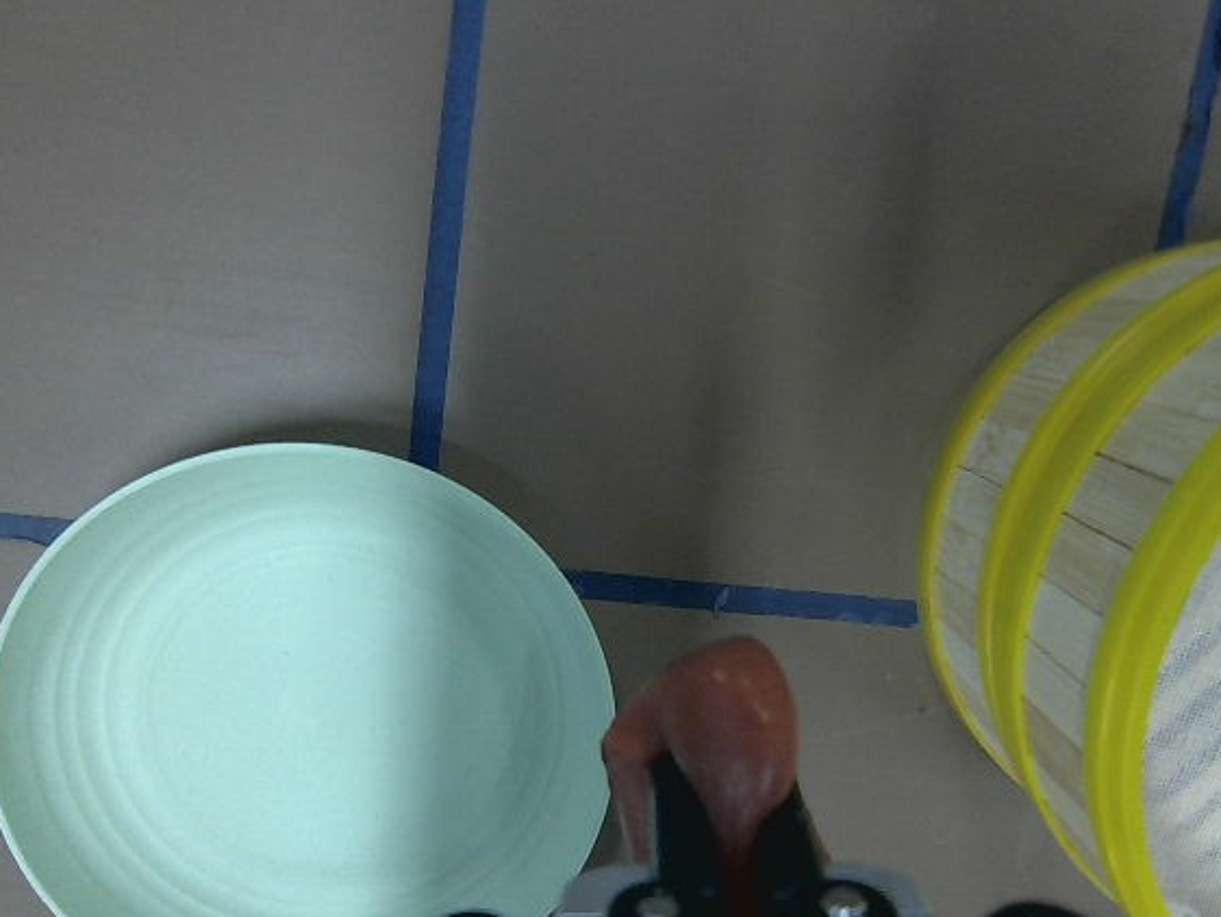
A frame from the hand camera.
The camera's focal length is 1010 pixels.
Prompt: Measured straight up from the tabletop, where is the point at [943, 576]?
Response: 2.1cm

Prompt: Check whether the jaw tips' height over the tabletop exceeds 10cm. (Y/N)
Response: Y

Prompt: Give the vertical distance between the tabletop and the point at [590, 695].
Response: 2.4cm

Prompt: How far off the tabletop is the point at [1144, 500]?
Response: 11.0cm

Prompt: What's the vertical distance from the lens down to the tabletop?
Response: 33.9cm

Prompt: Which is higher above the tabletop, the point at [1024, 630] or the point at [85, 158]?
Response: the point at [1024, 630]

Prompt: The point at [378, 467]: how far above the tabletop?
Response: 2.3cm

